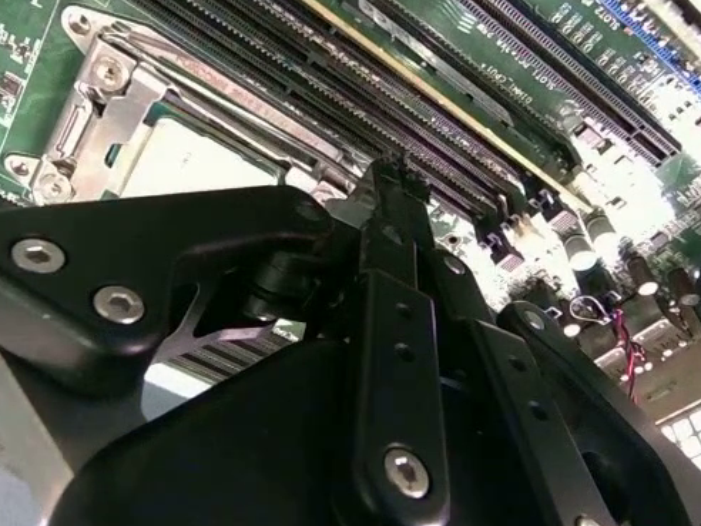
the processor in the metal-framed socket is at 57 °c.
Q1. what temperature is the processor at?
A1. 57 °c

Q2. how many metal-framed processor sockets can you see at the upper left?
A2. there's one metal-framed socket there.

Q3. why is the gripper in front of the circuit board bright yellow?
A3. it isn't yellow, the gripper is black with silver screws.

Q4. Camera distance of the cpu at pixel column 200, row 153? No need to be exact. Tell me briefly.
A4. 159 millimeters, roughly.

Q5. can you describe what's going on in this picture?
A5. a black mechanical gripper is held over a green circuit board that looks like a computer motherboard. behind it you can see a metal-framed socket, rows of long dark slots and a bunch of small components. a twisted red and dark wire sits over on the right.

